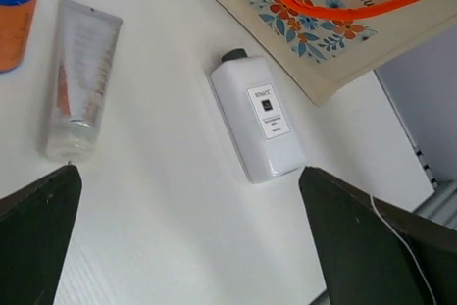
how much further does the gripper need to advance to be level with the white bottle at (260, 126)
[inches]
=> 9 in
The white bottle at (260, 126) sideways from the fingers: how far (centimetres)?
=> 8 cm to the right
